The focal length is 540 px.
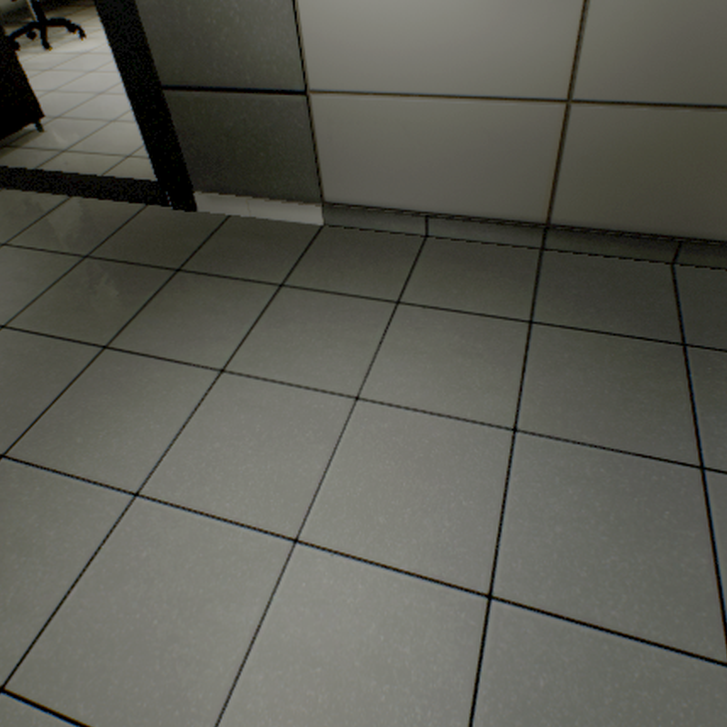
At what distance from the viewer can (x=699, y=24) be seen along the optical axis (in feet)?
5.18

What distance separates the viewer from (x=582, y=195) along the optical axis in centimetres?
207

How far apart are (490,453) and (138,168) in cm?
270

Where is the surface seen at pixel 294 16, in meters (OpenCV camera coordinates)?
(-0.26, -1.29, 1.93)

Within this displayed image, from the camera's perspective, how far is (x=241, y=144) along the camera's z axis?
7.84ft

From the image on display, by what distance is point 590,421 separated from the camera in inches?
64.6

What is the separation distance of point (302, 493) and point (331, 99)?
5.02ft

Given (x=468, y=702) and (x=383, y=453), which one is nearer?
(x=468, y=702)

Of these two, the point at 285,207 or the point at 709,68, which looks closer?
the point at 709,68

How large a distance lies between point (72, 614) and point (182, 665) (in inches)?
12.7

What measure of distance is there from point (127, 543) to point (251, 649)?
460 mm

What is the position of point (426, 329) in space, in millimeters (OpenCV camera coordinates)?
(229, -131, 1978)

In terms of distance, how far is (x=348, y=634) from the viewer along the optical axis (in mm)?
1285

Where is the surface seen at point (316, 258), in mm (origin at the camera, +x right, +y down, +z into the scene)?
(-208, -469, 2351)

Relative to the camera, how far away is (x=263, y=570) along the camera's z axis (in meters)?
1.40

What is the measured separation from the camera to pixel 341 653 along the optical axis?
49.6 inches

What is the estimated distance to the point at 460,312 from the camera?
6.65ft

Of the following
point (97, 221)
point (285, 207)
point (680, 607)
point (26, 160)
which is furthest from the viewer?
point (26, 160)

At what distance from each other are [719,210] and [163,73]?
2.30m

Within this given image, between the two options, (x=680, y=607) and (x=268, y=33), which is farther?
(x=268, y=33)

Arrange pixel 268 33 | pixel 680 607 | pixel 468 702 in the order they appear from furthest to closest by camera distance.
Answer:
pixel 268 33 > pixel 680 607 > pixel 468 702

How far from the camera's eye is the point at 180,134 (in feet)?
8.04

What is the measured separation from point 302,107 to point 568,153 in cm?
107
